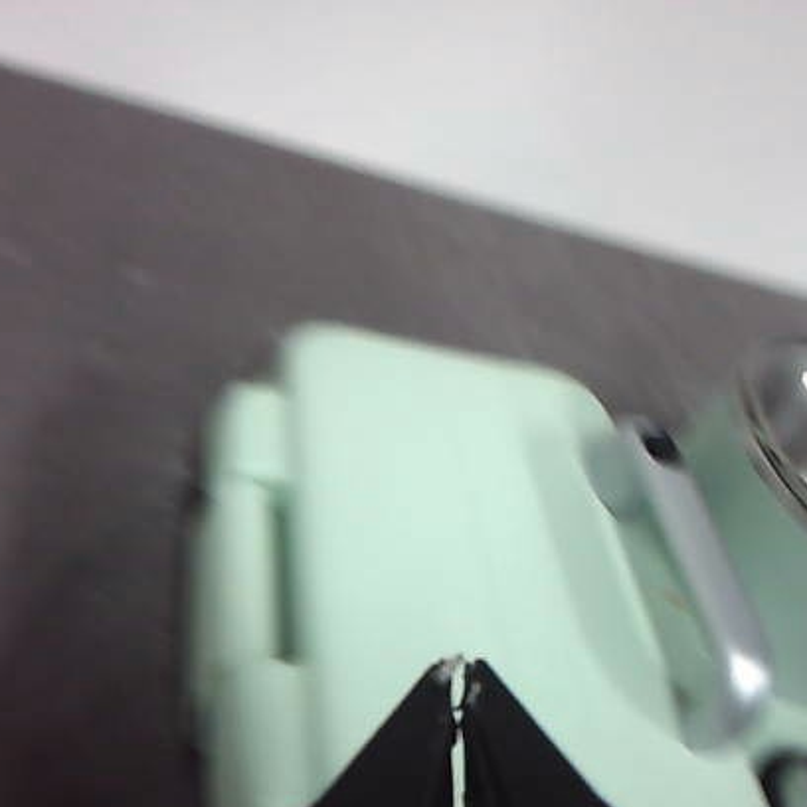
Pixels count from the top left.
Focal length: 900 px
Determine whether the gripper is lined up with the flat mint-green griddle at (406, 537) to a tolerance of 3 cm. Answer: no
Is the mint-green small steamer at (800, 574) within a radius of 70 cm around the gripper fingertips? Answer: yes
Does the TCP fall short of the flat mint-green griddle at (406, 537) after 10 cm along its heading? Answer: yes
